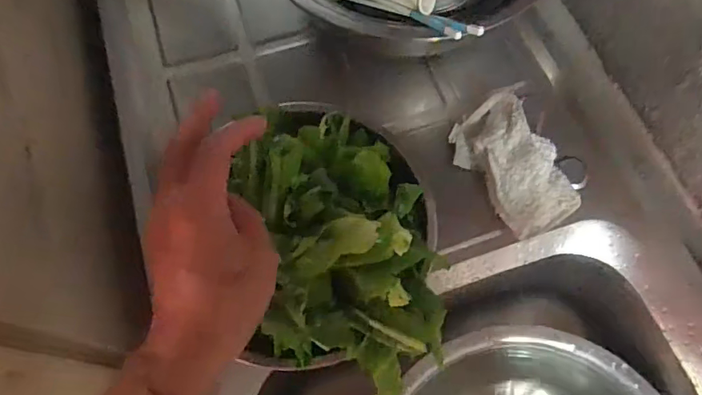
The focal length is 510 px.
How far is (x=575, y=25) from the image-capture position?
598 millimetres

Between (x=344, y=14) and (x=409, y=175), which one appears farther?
(x=344, y=14)

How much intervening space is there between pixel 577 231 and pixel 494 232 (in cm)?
8.7

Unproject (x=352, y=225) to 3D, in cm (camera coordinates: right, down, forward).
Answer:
(0.2, 2.1, 38.6)

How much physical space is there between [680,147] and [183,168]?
1.545 feet

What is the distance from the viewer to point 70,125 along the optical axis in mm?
513

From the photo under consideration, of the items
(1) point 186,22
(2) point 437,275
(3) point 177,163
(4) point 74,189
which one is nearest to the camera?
(3) point 177,163

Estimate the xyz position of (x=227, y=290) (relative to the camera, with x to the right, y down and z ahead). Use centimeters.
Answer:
(-6.9, 5.2, 29.7)

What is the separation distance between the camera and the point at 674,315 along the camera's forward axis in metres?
0.48

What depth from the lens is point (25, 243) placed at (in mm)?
399

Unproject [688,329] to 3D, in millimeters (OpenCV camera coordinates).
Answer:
(320, 125, 472)

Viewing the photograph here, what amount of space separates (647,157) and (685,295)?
0.491 feet

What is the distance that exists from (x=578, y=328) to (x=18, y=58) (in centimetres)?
62.4

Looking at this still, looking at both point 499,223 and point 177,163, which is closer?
point 177,163

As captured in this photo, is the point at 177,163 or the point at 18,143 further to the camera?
the point at 18,143

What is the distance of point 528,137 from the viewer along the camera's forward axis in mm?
503

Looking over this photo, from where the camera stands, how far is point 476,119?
1.774ft

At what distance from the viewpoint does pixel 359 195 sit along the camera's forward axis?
426 millimetres

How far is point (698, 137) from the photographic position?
0.47 m

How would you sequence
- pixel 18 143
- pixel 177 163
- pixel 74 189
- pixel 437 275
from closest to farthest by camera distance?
pixel 177 163, pixel 18 143, pixel 74 189, pixel 437 275

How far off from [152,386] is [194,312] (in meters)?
0.04

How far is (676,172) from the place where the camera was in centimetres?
51.2

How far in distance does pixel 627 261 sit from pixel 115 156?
545 millimetres
